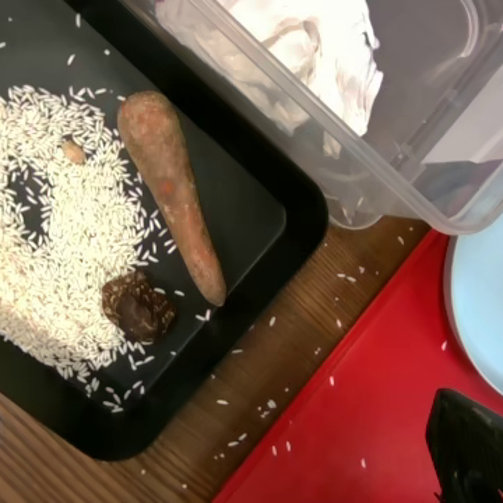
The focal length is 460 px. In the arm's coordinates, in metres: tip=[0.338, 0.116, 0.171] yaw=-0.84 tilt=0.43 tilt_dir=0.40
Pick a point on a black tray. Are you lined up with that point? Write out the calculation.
Black tray: at (261, 200)
Where the gripper would land: (166, 296)
Error right in the image ≈ 0.058 m
Error up in the image ≈ 0.057 m
Image right, in the arm's axes = (cos(yaw), sin(yaw)) = (cos(-0.84), sin(-0.84)) = (0.667, -0.745)
Image up, in the arm's axes = (-sin(yaw), cos(yaw)) = (0.745, 0.667)
Move = error right × image right + error up × image up = 0.058 × (0.667, -0.745) + 0.057 × (0.745, 0.667) = (0.081, -0.005) m
New position = tip + move = (0.338, 0.116) + (0.081, -0.005) = (0.419, 0.111) m
Length of the move = √(0.081² + (-0.005)²) = 0.081 m
Lined up (within 0.02 m)? 0.081 ≥ 0.02, so no
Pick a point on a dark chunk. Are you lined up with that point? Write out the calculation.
Dark chunk: at (137, 308)
Where the gripper would land: (166, 296)
Error right in the image ≈ -0.016 m
Error up in the image ≈ -0.003 m
Image right, in the arm's axes = (cos(yaw), sin(yaw)) = (cos(-0.84), sin(-0.84)) = (0.667, -0.745)
Image up, in the arm's axes = (-sin(yaw), cos(yaw)) = (0.745, 0.667)
Move = error right × image right + error up × image up = -0.016 × (0.667, -0.745) + (-0.003) × (0.745, 0.667) = (-0.013, 0.010) m
New position = tip + move = (0.338, 0.116) + (-0.013, 0.010) = (0.325, 0.126) m
Length of the move = √((-0.013)² + 0.010²) = 0.016 m
Lined up (within 0.02 m)? 0.016 < 0.02, so yes
